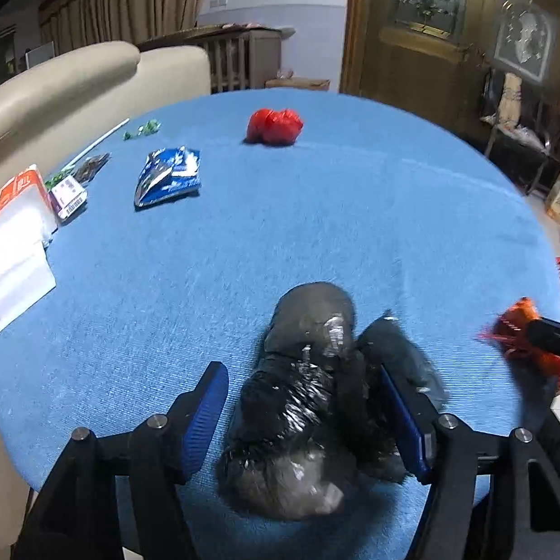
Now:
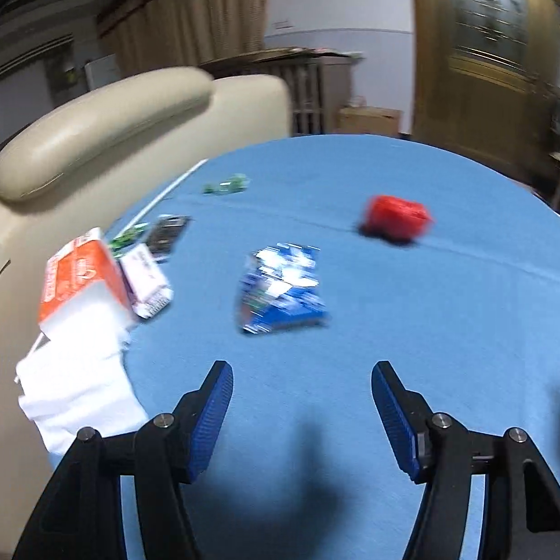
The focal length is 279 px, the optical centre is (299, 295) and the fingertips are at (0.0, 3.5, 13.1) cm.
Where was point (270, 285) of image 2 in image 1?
[161, 172]
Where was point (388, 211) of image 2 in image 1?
[263, 119]
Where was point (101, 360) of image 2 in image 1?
[27, 245]
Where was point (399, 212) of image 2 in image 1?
[272, 117]
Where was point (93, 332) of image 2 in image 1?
[24, 229]
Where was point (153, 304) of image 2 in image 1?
[72, 206]
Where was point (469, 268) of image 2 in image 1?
[341, 158]
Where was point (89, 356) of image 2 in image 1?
[18, 244]
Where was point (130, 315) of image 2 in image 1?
[54, 218]
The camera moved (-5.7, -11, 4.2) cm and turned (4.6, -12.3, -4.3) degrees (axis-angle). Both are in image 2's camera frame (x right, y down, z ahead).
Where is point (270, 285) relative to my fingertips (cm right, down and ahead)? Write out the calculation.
Same point in image 1: (161, 172)
Lens distortion: too large to triangulate
Depth by eye ≈ 24.1 cm
Right of the camera = (x − centre x) × depth ÷ focal length = (270 − 299) × 24.1 ÷ 279 = -2.5 cm
Down from the camera = (y − centre y) × depth ÷ focal length = (285 − 295) × 24.1 ÷ 279 = -0.9 cm
Offset = (right, down, depth) − fingertips = (-2.5, -0.9, 24.1) − (0.0, 3.5, 13.1) = (-2.5, -4.4, 11.0) cm
If I closed now, would that point be between the fingertips? no
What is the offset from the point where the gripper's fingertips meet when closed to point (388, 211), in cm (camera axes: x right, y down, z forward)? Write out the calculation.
Same point in image 1: (263, 119)
Lens distortion: too large to triangulate
Depth by eye ≈ 28.0 cm
Right of the camera ≈ 9.5 cm
Down from the camera ≈ -9.1 cm
Offset = (right, down, depth) − fingertips = (9.5, -9.1, 28.0) − (0.0, 3.5, 13.1) = (9.5, -12.6, 14.9) cm
If I closed now, would that point be between the fingertips? no
